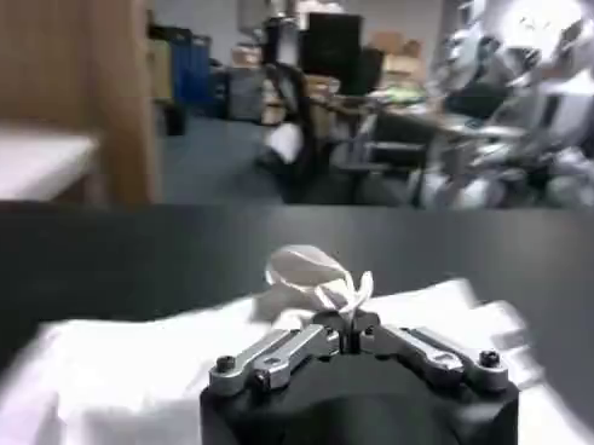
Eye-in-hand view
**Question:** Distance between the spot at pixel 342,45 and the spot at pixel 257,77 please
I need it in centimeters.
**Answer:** 385.3 centimeters

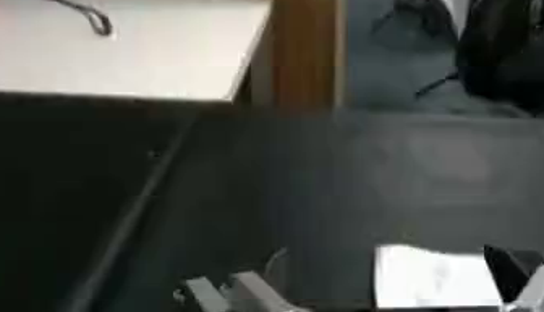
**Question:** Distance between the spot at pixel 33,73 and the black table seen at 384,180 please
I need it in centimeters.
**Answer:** 48.6 centimeters

